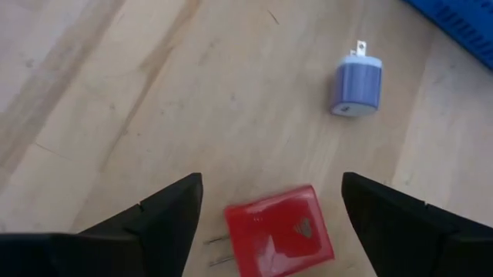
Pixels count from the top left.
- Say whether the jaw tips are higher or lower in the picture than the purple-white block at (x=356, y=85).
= lower
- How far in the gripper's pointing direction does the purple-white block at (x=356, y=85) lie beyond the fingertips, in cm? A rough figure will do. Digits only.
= 7
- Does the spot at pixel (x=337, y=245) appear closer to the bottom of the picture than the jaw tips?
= yes
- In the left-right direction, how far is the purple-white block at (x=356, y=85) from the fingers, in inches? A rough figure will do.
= 2 right
